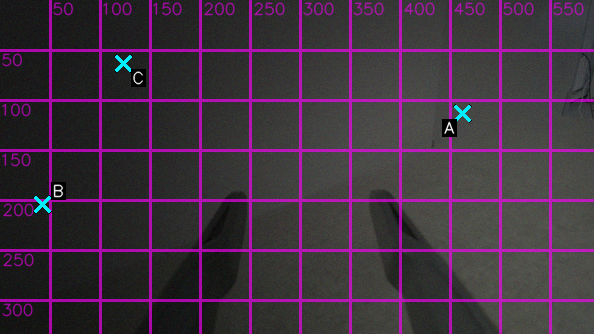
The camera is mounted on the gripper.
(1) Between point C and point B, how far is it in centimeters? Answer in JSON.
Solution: {"answer_cm": 15.1}
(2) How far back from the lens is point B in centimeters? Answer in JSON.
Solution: {"answer_cm": 29.3}
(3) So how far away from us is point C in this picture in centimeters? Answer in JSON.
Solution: {"answer_cm": 29.5}
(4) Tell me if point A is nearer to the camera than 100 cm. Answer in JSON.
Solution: {"answer": true}
